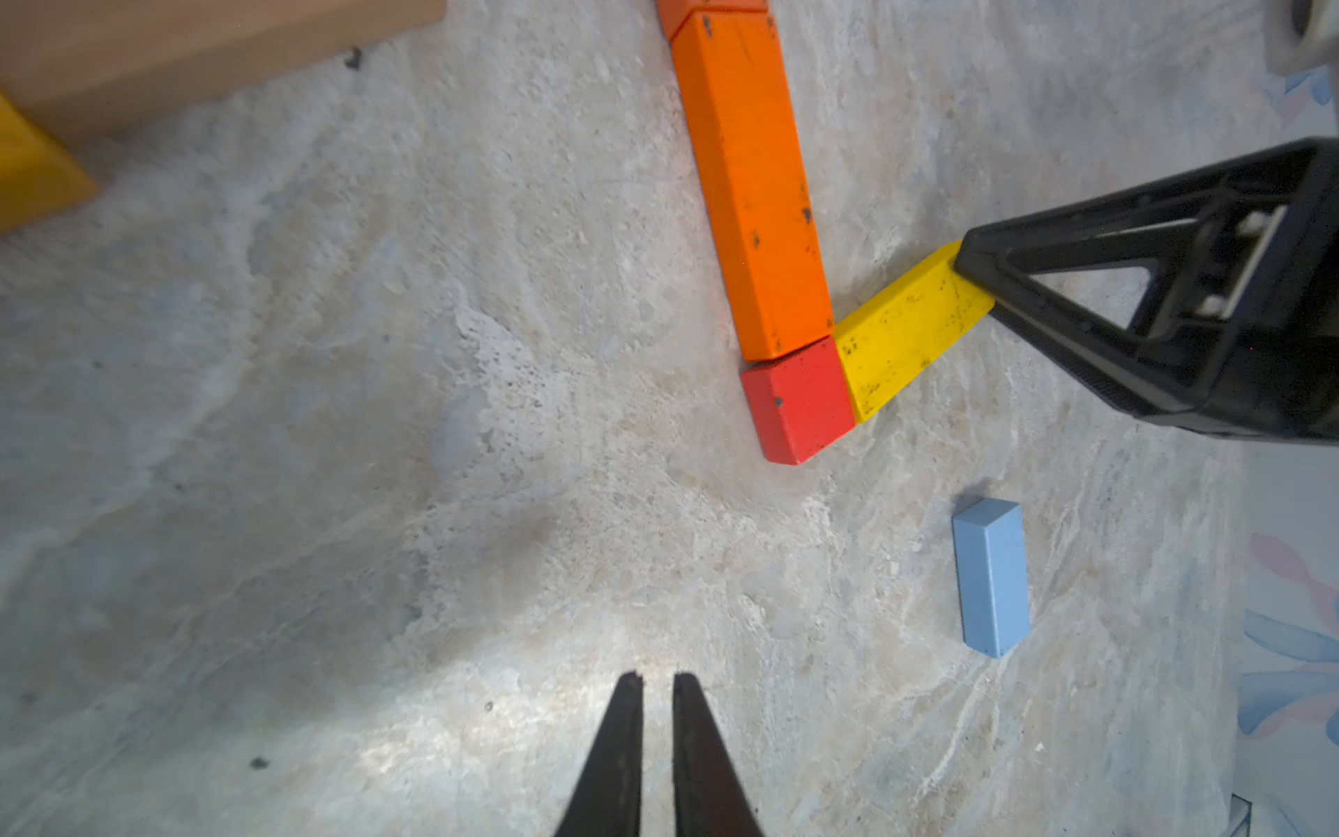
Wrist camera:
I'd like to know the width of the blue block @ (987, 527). 1.2 inches
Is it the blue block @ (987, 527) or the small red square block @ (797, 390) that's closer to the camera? The small red square block
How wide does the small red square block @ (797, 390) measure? 1.3 inches
